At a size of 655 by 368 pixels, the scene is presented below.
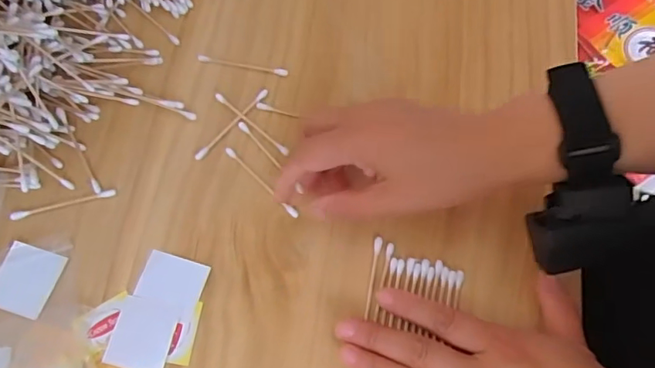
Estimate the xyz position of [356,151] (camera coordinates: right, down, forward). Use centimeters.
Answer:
(1.6, -1.8, 28.7)

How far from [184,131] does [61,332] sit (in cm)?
15.6

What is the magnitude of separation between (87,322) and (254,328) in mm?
108

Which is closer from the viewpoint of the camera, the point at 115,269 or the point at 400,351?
the point at 400,351

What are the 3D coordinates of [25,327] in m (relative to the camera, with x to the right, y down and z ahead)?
(-0.193, 0.092, 0.325)

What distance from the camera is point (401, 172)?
0.279 m

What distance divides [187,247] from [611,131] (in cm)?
26.0

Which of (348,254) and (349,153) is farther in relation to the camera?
(348,254)

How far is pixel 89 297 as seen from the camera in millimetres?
331

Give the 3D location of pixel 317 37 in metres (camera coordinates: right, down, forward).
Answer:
(-0.008, -0.116, 0.403)

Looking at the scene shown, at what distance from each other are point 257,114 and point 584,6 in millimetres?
923

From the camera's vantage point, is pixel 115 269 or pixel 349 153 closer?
pixel 349 153

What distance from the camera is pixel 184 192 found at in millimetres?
355

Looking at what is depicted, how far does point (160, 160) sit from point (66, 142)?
72mm

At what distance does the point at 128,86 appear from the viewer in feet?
1.250

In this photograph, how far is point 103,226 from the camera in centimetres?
35.0

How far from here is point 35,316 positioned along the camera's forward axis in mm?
328

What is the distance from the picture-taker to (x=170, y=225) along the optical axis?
0.346 m

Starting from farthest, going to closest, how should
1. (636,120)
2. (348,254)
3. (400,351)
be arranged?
1. (348,254)
2. (400,351)
3. (636,120)

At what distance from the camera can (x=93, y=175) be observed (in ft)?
1.192

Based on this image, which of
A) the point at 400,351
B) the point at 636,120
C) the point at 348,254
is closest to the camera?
the point at 636,120

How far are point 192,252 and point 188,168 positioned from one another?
0.202 ft

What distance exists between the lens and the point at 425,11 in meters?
0.403
